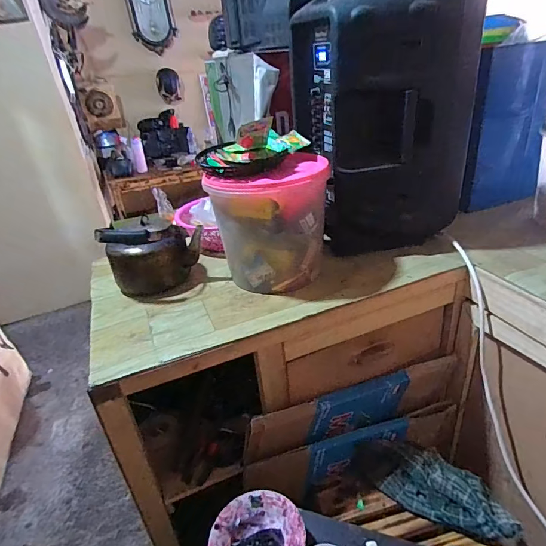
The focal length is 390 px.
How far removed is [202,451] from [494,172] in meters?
1.152

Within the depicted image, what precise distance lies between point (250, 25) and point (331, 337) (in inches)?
47.39

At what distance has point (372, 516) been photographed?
2.688ft

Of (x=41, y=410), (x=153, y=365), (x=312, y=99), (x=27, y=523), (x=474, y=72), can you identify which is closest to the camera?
(x=153, y=365)

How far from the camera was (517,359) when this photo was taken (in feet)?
2.681

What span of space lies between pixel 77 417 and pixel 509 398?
2.034 metres

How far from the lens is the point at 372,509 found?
2.710 ft

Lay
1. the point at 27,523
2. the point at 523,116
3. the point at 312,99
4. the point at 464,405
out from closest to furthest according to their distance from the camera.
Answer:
the point at 312,99, the point at 464,405, the point at 523,116, the point at 27,523

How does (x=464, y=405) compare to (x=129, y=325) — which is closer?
(x=129, y=325)

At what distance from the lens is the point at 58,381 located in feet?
7.581

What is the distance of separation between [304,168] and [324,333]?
347mm

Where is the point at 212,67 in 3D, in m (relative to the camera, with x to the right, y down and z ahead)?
(-0.244, -0.836, 1.600)

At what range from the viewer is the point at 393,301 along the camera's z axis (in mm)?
831

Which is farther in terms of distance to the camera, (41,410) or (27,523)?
(41,410)

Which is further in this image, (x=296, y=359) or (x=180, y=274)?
(x=180, y=274)

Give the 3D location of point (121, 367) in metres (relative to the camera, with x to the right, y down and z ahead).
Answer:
(-0.257, 0.161, 0.671)

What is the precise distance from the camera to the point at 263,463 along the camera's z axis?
809mm

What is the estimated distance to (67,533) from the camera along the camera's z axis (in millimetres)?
1538

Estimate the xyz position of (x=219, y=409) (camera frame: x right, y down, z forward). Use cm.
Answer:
(-12.1, 31.1, 89.5)

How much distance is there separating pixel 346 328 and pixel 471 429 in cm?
50.9

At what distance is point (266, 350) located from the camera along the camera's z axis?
0.741 meters

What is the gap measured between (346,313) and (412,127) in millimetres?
397

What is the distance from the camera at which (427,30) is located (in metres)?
0.722
